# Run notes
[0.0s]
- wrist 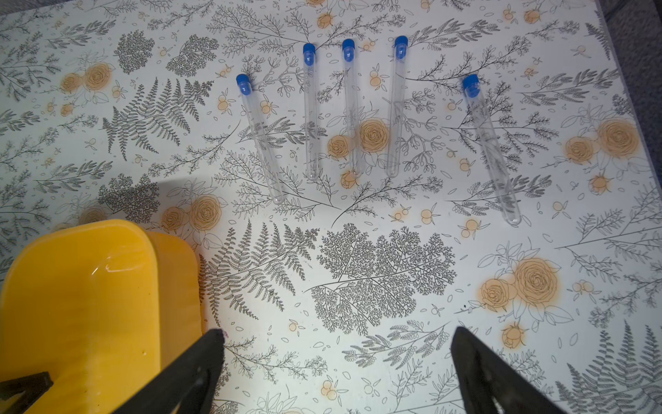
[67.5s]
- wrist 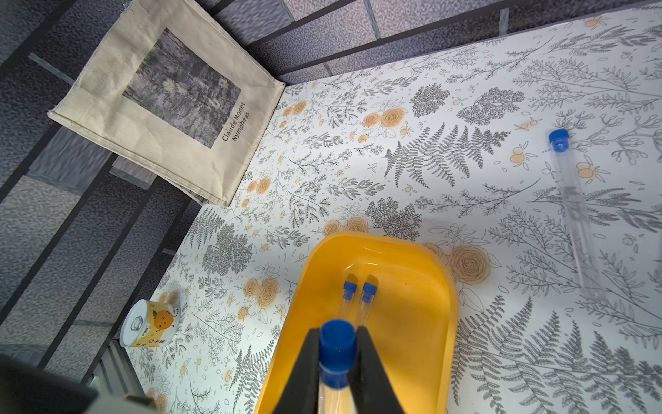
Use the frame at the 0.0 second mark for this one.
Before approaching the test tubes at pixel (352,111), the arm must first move 2 centimetres right and 6 centimetres up.
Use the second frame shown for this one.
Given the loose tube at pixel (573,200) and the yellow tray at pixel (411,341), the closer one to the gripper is the yellow tray.
